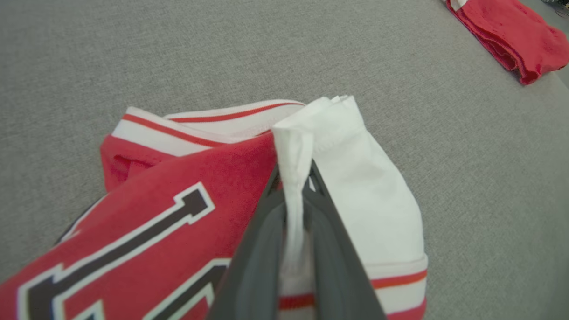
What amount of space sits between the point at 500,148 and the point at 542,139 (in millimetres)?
91

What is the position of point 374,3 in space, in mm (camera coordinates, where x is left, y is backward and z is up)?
(-104, -248, 181)

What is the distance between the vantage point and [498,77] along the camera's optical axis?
0.256 metres

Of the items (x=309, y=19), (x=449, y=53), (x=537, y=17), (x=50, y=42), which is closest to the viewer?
(x=50, y=42)

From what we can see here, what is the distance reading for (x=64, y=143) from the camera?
0.124 metres

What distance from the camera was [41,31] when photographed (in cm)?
14.9

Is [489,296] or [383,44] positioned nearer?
[489,296]

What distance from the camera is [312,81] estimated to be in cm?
17.7

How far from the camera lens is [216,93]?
0.509ft

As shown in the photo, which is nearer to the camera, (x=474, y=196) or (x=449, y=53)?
(x=474, y=196)

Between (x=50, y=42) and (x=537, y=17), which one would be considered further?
(x=537, y=17)

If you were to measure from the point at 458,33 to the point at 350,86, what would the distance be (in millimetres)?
212

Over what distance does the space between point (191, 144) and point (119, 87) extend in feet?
0.226

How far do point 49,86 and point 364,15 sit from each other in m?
0.275

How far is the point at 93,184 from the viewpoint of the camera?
0.120 m

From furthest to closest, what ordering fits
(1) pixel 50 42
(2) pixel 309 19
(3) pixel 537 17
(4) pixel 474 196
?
(3) pixel 537 17
(2) pixel 309 19
(4) pixel 474 196
(1) pixel 50 42

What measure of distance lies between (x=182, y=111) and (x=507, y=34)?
39.7 centimetres

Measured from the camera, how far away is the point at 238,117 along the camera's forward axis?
14.8 centimetres

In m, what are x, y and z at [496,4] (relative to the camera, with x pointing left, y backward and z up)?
(-0.284, -0.273, 0.208)

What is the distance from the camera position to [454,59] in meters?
0.242

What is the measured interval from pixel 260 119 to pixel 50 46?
6.04 inches

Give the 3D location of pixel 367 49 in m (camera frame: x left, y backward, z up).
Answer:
(-0.079, -0.208, 0.105)

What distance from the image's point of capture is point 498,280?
16.3cm
